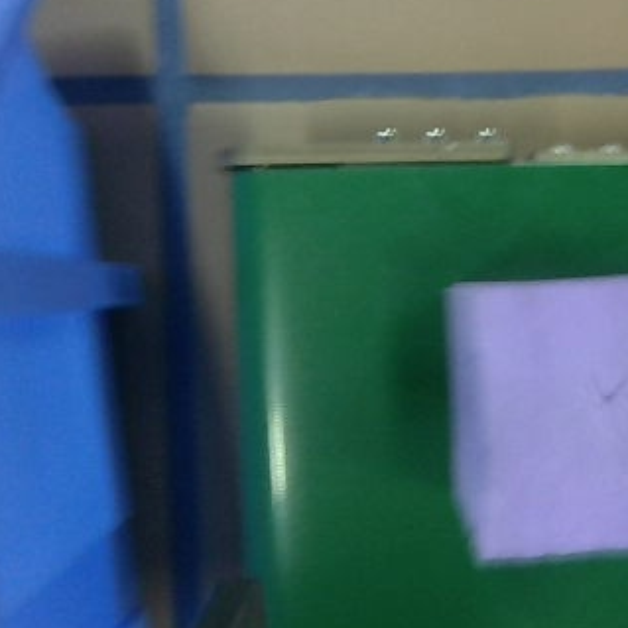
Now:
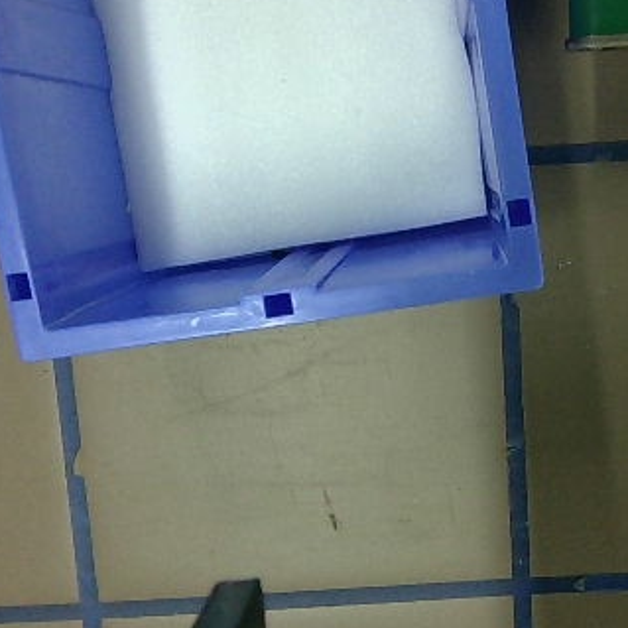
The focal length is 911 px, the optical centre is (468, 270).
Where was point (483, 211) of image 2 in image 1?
out of view
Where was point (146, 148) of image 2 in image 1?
out of view
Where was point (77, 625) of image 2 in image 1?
out of view
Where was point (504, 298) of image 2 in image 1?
out of view
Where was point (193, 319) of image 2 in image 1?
out of view
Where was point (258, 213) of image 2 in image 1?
out of view
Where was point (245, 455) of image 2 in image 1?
out of view
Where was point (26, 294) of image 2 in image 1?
out of view
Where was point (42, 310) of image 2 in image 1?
out of view
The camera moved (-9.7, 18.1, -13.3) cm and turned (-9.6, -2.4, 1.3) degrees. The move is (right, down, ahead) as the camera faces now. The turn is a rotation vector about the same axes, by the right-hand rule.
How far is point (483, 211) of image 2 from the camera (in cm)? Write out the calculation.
Same point in image 1: out of view, so can't triangulate
Depth ≈ 44.5 cm
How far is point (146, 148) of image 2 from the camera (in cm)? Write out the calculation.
Same point in image 1: out of view, so can't triangulate
Depth ≈ 43.5 cm
